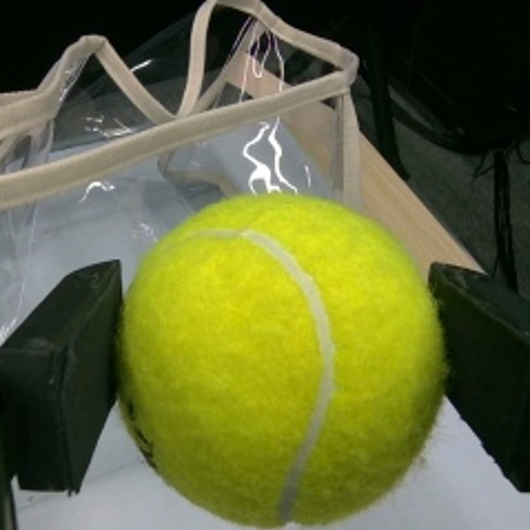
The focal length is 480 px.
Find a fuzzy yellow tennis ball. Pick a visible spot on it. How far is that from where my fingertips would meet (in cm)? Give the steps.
Where the fingertips would meet: pixel (272, 293), depth: about 11.2 cm
Fuzzy yellow tennis ball: pixel (282, 349), depth: about 7.3 cm
Ahead = object depth - fingertip depth = 7.3 - 11.2 = -3.9 cm
Right of the fingertips: about -0.1 cm
Down from the fingertips: about 0.6 cm
Distance = sqrt(ahead^2 + right^2 + down^2) = sqrt((-3.9)^2 + (-0.1)^2 + 0.6^2) = 3.9 cm
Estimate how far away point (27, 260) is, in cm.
36.1
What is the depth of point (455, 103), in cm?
150.7
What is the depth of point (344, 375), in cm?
7.3
